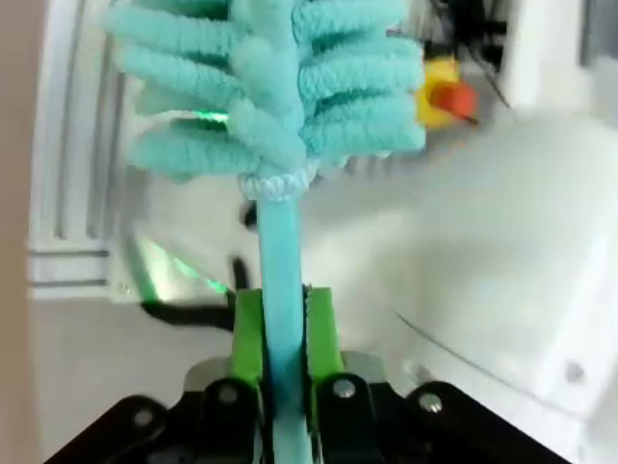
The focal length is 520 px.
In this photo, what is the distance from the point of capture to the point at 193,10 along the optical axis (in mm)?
102

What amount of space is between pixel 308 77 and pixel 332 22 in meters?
0.013

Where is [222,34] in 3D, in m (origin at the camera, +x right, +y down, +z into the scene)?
(-0.017, -0.039, 0.098)

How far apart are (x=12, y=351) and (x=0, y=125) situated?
5.82 inches

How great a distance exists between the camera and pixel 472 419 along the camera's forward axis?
3.78 inches

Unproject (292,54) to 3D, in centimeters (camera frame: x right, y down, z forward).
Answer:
(-0.3, -3.5, 9.9)

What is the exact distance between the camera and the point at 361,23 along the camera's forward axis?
4.06 inches

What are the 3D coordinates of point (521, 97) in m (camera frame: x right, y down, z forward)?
(0.276, -0.171, 0.626)

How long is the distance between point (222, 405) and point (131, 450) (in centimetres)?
2.1

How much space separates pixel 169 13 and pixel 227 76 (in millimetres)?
19

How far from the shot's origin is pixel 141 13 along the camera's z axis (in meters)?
0.099

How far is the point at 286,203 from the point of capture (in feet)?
0.377

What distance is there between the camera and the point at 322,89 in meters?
0.104

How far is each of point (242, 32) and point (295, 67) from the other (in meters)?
0.013

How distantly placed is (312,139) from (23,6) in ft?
0.800

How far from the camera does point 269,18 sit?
0.095 metres

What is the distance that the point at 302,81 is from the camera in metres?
0.103

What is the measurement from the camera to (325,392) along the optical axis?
10.5 centimetres
